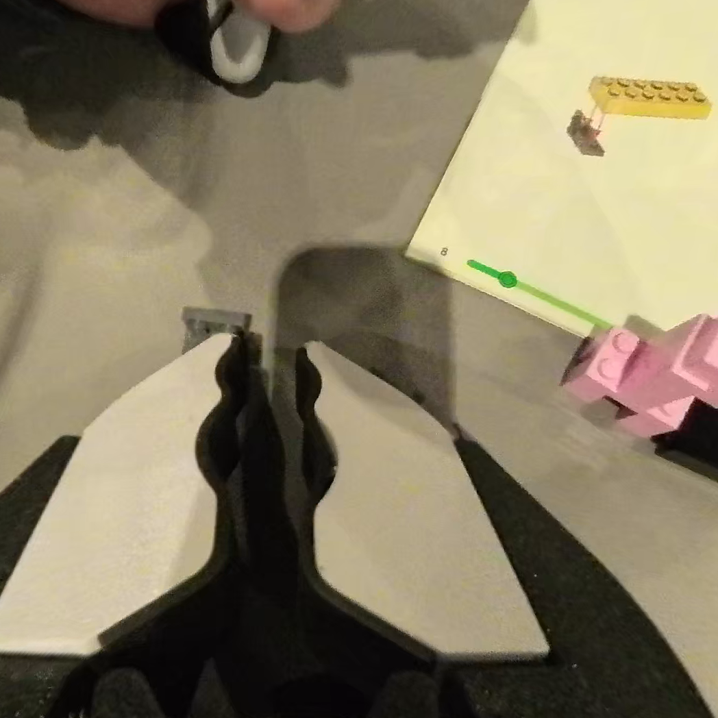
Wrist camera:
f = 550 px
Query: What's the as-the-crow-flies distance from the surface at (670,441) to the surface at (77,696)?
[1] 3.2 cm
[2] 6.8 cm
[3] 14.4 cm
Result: 3
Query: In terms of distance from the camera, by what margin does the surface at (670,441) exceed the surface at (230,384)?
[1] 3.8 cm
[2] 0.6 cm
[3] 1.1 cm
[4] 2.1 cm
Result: 1
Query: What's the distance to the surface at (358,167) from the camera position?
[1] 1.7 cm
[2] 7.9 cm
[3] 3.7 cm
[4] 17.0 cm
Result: 4
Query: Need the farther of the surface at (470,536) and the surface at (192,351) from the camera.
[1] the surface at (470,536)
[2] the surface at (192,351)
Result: 2
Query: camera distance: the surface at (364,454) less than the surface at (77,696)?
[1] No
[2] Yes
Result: 1
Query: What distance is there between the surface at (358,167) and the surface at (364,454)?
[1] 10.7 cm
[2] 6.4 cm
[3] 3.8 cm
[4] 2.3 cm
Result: 1
